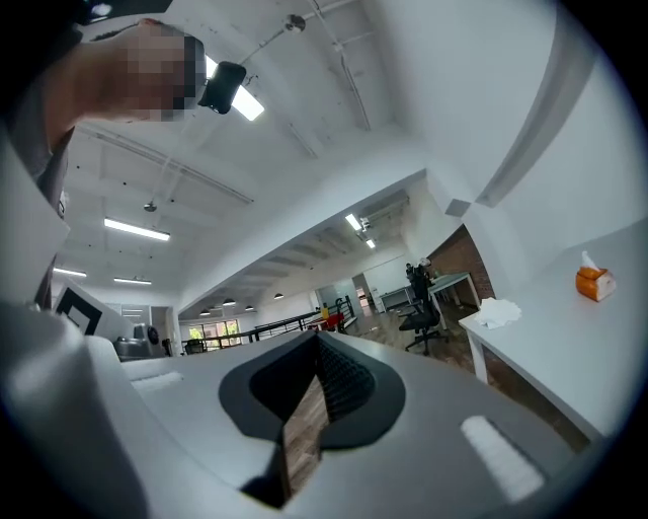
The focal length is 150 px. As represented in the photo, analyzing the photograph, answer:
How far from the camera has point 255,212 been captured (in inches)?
105.16

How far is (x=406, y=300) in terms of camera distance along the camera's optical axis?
5139 mm

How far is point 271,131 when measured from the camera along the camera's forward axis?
5.600 ft

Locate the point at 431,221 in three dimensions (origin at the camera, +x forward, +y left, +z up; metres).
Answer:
(2.605, -2.149, 0.680)

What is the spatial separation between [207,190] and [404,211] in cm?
500.5

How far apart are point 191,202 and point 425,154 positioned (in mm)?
3956

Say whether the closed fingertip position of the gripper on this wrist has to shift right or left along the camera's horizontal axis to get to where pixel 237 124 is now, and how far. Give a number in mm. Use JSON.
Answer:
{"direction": "left", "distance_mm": 1082}

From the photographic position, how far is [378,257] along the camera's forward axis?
218.03 inches

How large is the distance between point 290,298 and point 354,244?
9.982 ft

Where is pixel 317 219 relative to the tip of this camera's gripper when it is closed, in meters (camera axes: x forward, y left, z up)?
(1.924, 0.061, 0.547)

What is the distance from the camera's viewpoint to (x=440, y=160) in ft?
4.248

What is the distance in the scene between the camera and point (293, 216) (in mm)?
2240

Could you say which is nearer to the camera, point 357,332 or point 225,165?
point 225,165

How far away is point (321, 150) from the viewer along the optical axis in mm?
2055

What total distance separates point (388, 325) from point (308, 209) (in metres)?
3.639

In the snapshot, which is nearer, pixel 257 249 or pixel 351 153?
pixel 351 153

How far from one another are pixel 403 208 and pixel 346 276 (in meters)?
2.990

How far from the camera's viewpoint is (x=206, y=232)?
11.398 feet

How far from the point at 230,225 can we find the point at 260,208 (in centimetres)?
100.4

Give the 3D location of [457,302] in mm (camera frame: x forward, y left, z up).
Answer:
(2784, -3104, -1072)

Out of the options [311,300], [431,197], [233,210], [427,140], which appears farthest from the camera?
[311,300]

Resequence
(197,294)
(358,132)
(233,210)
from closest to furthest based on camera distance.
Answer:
(358,132) < (233,210) < (197,294)

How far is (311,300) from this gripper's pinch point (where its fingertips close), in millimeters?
5098

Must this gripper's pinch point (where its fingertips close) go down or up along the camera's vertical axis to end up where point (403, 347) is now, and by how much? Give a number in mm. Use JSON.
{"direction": "down", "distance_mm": 1438}

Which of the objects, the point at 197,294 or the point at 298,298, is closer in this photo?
the point at 197,294

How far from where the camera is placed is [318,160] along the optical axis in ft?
7.104

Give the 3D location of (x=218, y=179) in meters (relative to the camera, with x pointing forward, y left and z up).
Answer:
(2.112, 1.735, 1.269)
